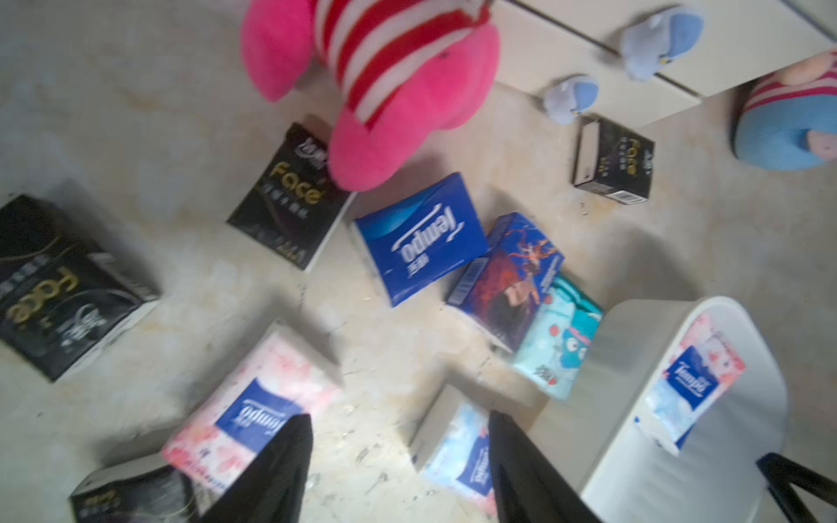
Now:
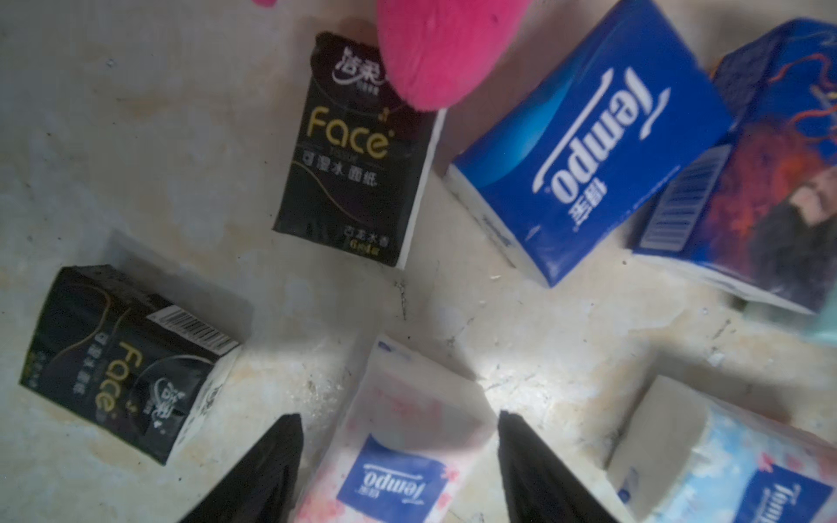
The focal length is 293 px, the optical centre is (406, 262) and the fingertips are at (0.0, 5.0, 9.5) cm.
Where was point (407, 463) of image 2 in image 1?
[277, 403]
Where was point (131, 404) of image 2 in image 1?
[47, 320]
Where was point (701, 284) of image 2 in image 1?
[477, 333]
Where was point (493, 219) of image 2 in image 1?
[369, 260]
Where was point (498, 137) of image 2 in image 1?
[380, 216]
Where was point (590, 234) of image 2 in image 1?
[417, 282]
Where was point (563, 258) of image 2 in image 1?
[402, 292]
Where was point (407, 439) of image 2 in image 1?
[282, 385]
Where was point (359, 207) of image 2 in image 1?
[291, 227]
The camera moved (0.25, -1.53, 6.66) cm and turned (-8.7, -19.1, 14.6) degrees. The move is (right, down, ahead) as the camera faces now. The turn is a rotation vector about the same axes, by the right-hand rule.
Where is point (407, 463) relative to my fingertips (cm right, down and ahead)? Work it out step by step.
In image 1: (277, 403)
Lens distortion: small
Without the rotation = (277, 403) rotated by (8.7, 19.1, -14.6) degrees = (414, 357)
Shift in y = 357 - 463 = -106 px
Pixels from centre = 357 - 262 = 95 px
Depth = (focal length × move down - pixels from centre × move ahead) / shift = (293 × (-1.53) - 95 × 6.66) / (-106) = (-448.29 - 632.7) / (-106) = -1080.99 / (-106) = 10.2 cm
Right of the camera ≈ 0.1 cm
Down from the camera ≈ 6.6 cm
Offset = (right, down, depth) - fingertips = (0.1, 6.6, 10.2) - (0.0, 5.0, 9.5) = (0.1, 1.6, 0.7) cm
Between the fingers? maybe
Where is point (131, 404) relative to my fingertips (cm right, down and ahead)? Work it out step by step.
In image 1: (47, 320)
Lens distortion: small
Without the rotation = (47, 320) rotated by (8.7, 19.1, -14.6) degrees = (243, 320)
Shift in x = 243 - 131 = 112 px
Pixels from centre = 243 - 406 = -163 px
Depth = (focal length × move right - pixels from centre × move ahead) / shift = (293 × 0.25 - (-163) × 6.66) / 112 = (73.25 - (-1085.58)) / 112 = 1158.83 / 112 = 10.3 cm
Right of the camera ≈ -9.7 cm
Down from the camera ≈ 4.7 cm
Offset = (right, down, depth) - fingertips = (-9.7, 4.7, 10.3) - (0.0, 5.0, 9.5) = (-9.7, -0.3, 0.8) cm
Between the fingers? no
